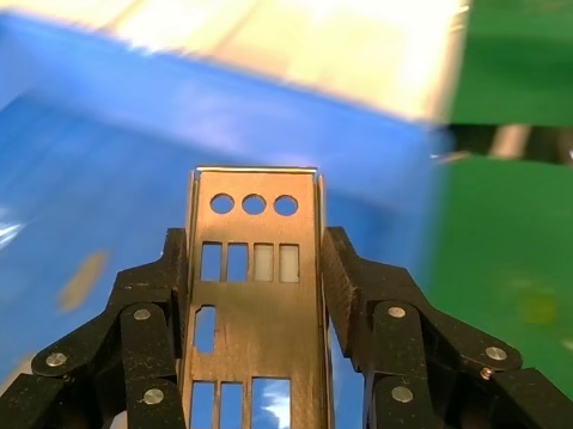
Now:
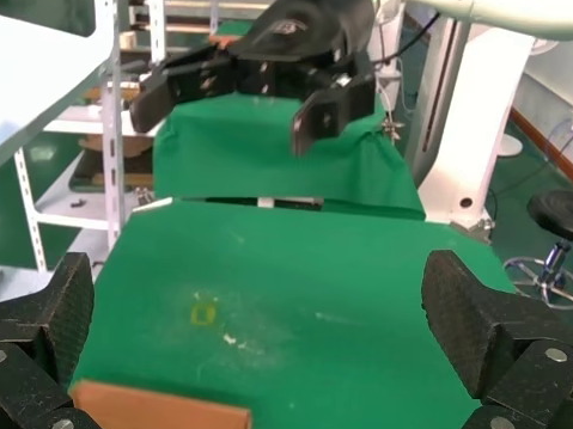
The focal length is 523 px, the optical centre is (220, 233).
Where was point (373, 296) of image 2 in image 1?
out of view
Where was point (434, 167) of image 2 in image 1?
out of view
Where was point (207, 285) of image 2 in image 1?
[535, 270]
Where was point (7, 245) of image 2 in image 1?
hidden
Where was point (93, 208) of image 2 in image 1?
hidden
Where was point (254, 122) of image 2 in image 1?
[537, 36]
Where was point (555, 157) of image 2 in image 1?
out of view
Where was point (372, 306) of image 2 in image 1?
out of view
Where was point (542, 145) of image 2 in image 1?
out of view
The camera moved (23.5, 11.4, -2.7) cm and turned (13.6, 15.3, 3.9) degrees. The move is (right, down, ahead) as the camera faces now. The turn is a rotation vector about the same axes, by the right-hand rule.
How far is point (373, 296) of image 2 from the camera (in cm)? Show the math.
In image 1: out of view, so can't triangulate
Depth by eye: about 71.6 cm
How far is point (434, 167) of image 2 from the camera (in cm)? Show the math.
In image 1: out of view, so can't triangulate
Depth by eye: about 186.1 cm
